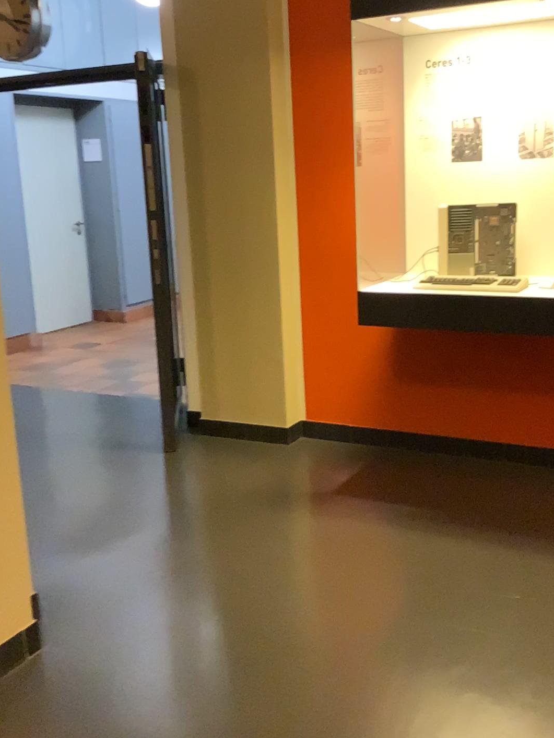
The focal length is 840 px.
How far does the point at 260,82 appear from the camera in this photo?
3.97 metres

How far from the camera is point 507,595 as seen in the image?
9.00ft

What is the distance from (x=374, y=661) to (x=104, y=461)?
7.03ft

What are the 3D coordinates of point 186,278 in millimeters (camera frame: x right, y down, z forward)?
(-485, -488, 4474)

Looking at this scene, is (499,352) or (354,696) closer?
(354,696)

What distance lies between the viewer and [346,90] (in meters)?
3.91

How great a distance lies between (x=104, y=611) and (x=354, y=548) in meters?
0.93

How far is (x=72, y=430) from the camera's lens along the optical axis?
15.5ft

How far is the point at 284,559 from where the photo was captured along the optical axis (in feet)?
10.2

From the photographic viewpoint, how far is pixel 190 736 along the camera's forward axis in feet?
7.17

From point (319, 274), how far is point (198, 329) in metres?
0.76

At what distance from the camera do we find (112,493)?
3.82 m

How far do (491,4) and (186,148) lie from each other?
179 centimetres

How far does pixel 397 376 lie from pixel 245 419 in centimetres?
87

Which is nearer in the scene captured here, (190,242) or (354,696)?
(354,696)

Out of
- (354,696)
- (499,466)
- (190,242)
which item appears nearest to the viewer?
(354,696)

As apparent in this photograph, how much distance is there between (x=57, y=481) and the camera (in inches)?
157

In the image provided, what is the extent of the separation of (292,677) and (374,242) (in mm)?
2288

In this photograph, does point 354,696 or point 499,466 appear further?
point 499,466

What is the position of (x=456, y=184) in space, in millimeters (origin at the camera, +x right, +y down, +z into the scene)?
(821, -844, 3746)

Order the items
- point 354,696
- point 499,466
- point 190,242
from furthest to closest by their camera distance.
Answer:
point 190,242 → point 499,466 → point 354,696

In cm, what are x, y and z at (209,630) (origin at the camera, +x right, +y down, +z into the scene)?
(-21, 81, 266)

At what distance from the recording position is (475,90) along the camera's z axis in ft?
11.8
